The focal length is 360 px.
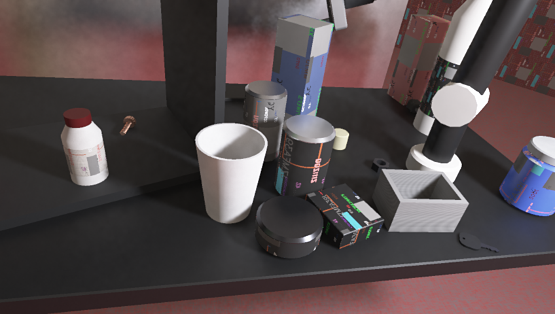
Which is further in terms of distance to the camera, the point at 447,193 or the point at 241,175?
the point at 447,193

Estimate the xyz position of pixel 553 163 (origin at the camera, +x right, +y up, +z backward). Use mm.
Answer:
(399, -10, -518)

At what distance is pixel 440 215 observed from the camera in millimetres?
489

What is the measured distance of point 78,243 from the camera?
1.374 ft

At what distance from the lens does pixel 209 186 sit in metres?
0.440

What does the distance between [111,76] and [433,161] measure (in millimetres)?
876

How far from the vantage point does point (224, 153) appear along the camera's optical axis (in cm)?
48.8

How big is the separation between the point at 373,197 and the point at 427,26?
44.5 cm

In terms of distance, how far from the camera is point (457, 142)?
1.894ft

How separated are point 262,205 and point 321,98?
1.489 ft

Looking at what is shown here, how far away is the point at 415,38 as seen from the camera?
807mm

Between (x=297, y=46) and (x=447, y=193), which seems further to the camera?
(x=297, y=46)

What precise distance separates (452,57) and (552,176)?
0.269 m

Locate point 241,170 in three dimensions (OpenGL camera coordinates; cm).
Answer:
(-4.1, -1.6, -41.6)

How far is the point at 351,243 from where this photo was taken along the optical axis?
1.522ft

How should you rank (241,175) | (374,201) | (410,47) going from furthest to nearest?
(410,47) → (374,201) → (241,175)

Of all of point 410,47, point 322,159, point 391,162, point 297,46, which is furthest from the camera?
point 410,47

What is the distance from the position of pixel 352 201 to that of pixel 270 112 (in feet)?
0.586

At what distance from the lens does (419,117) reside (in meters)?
0.759

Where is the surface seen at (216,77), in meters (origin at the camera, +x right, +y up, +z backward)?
(-0.080, 0.104, -0.466)

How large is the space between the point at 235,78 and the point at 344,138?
549mm

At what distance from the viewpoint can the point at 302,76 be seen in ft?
2.030

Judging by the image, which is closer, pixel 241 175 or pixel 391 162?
pixel 241 175
